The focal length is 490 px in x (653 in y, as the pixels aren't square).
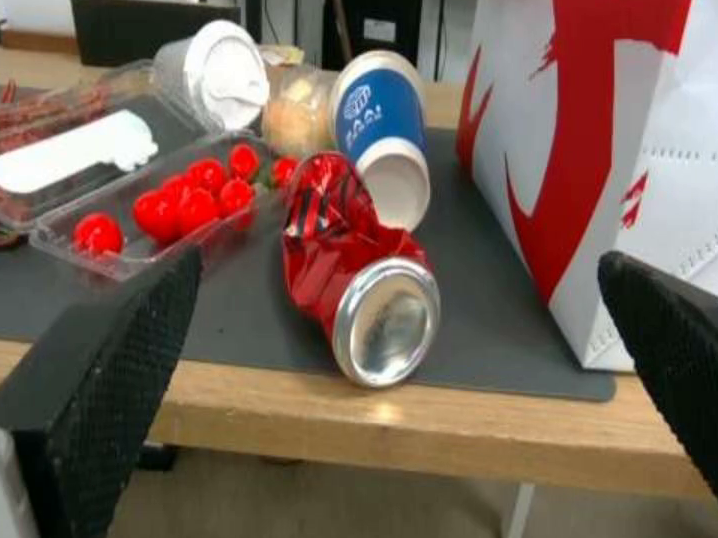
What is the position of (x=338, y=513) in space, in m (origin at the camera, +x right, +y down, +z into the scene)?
(-0.046, 0.401, 1.077)

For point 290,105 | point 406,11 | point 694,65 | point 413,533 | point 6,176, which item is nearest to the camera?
point 694,65

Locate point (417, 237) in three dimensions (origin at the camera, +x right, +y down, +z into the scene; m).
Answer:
(0.046, -0.019, 0.381)

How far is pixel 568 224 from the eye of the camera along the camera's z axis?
10.93 inches

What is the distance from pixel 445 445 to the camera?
0.779ft

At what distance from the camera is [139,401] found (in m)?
0.091

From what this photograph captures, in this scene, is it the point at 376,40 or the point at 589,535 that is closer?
the point at 589,535

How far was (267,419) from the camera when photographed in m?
0.238

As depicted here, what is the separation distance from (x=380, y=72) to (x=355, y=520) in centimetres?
85.4

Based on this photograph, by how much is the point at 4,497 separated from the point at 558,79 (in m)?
0.294

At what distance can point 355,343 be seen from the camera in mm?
229

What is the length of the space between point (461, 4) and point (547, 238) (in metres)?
2.770

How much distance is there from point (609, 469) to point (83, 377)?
23.9 centimetres

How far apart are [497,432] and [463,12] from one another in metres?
2.864

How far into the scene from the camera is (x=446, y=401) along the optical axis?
250 mm

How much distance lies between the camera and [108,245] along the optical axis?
0.299m

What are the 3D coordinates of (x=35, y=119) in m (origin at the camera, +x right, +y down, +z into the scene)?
(-0.252, -0.088, 0.370)

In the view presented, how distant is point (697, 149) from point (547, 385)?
11.3 centimetres

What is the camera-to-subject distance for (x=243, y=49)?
495 mm

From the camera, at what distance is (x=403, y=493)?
113.8cm

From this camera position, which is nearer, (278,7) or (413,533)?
(413,533)

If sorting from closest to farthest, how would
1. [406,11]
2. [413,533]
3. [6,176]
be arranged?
[6,176] → [413,533] → [406,11]

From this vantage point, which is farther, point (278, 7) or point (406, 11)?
point (406, 11)
